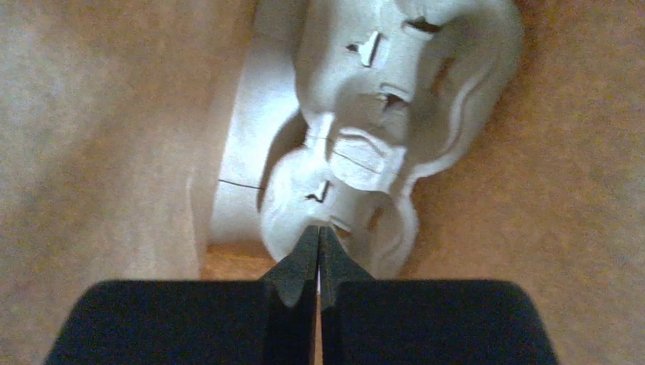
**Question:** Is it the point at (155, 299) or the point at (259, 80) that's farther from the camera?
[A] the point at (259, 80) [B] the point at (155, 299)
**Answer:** A

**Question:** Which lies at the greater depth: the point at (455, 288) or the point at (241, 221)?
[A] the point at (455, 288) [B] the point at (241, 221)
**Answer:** B

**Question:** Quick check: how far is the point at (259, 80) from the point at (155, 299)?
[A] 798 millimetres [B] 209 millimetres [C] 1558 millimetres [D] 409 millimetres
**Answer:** B

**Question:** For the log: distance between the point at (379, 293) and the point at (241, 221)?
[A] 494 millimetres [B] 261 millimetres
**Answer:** B

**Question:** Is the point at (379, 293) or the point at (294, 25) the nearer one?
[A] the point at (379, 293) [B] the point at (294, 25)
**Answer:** A

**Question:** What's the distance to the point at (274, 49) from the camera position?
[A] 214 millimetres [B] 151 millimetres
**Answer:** A

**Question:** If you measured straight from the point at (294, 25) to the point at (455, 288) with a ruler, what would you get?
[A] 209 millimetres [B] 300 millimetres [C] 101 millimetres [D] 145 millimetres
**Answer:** A

